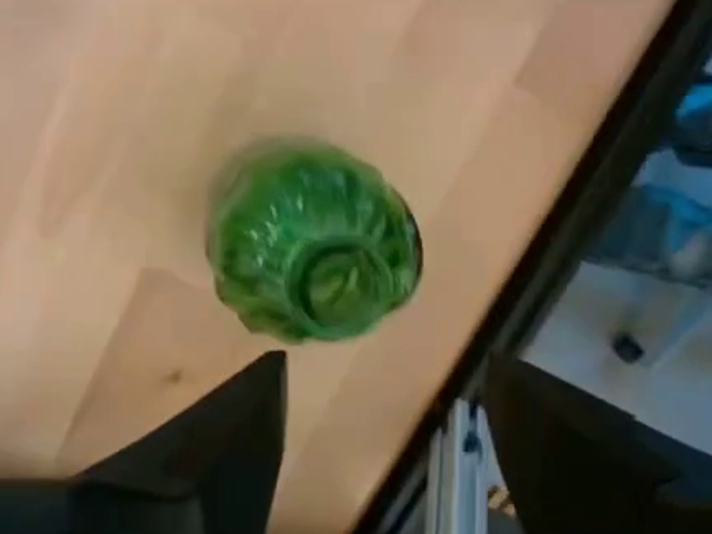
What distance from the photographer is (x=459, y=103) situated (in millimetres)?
208

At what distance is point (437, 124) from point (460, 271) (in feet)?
0.206

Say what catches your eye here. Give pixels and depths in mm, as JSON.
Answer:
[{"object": "small green vase", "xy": [315, 261], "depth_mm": 147}]

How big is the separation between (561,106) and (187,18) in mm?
148

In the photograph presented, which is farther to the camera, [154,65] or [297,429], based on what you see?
[297,429]

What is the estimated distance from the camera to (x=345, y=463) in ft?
0.802

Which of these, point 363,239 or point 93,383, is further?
point 93,383

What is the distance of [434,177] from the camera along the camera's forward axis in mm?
215

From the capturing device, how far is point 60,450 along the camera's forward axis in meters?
0.203

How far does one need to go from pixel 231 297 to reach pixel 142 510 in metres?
0.117

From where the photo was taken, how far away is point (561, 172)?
0.231m

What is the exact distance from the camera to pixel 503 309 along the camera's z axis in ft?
0.786

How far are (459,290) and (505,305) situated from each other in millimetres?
23

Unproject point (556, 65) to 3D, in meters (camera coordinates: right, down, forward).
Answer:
(0.079, -0.080, 0.216)

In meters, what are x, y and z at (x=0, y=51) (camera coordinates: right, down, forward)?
(-0.109, -0.066, 0.159)

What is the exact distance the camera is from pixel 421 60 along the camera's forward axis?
199 mm

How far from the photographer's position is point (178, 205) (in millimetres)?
189

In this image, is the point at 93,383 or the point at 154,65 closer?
the point at 154,65
